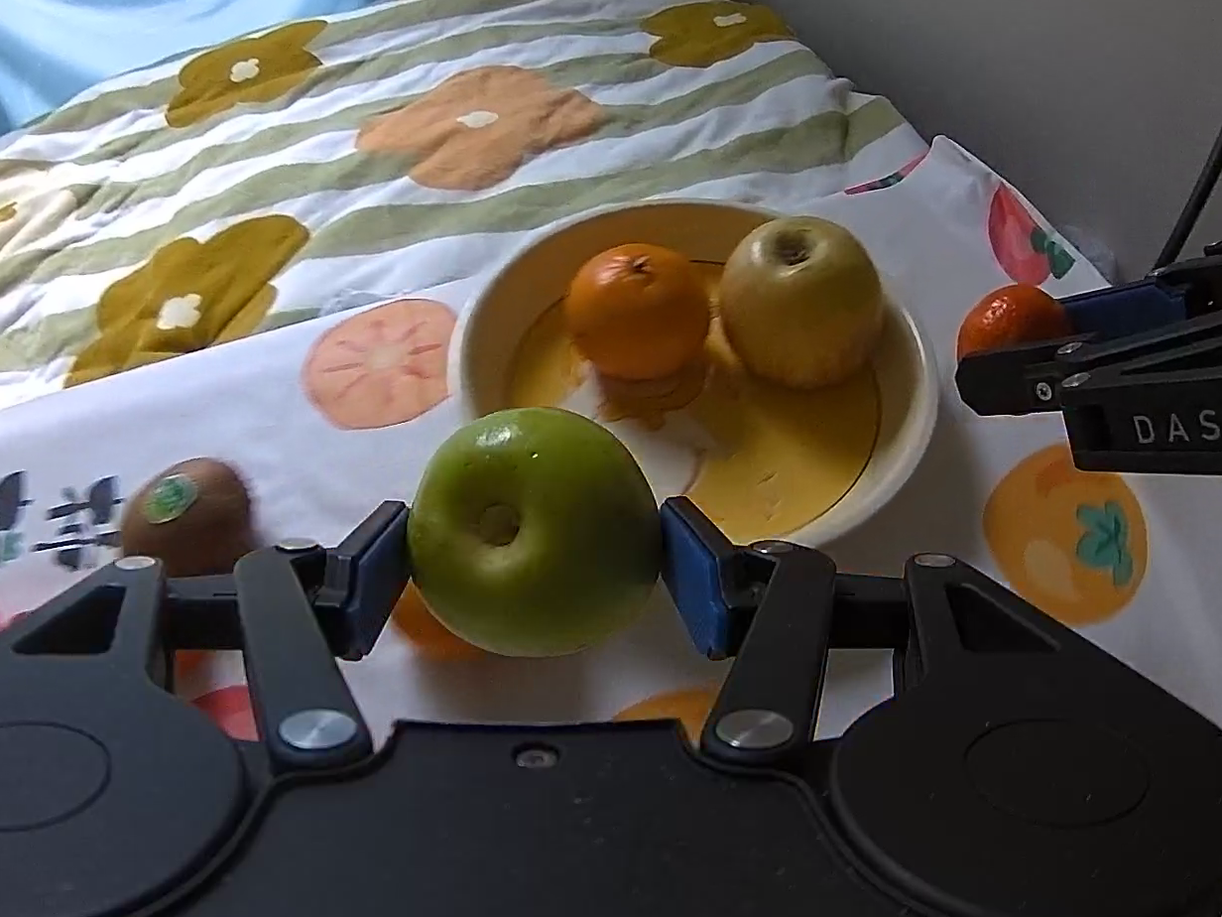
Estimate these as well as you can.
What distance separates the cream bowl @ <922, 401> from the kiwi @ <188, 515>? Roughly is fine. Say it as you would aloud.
Twenty-nine centimetres
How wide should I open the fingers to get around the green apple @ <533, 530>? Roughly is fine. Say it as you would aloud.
Five centimetres
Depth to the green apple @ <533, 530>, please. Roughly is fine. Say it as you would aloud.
Thirteen centimetres
